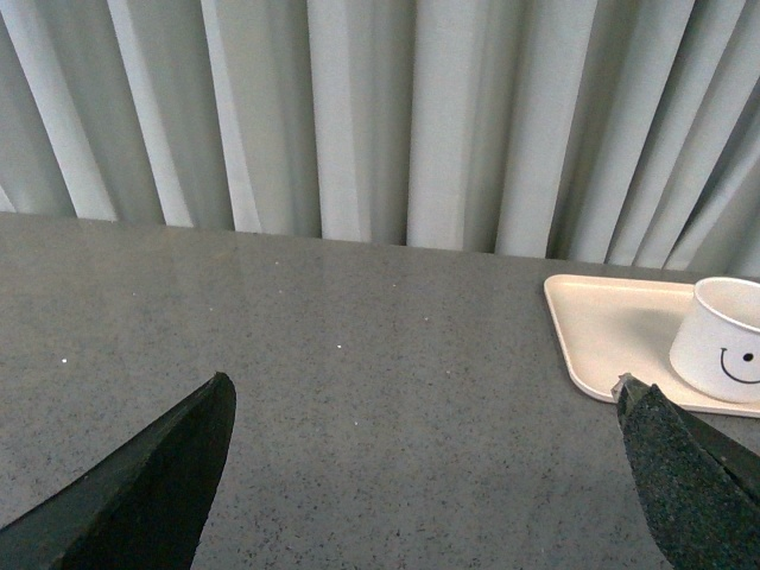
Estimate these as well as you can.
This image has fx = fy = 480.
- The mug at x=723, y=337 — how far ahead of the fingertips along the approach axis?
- 25.1 cm
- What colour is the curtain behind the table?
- The curtain is light grey.
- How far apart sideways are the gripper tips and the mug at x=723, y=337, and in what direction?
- 28.7 cm to the right
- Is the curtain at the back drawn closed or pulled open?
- The curtain is drawn closed across the back.
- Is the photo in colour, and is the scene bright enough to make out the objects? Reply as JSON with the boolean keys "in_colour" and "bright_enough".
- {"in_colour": true, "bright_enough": true}
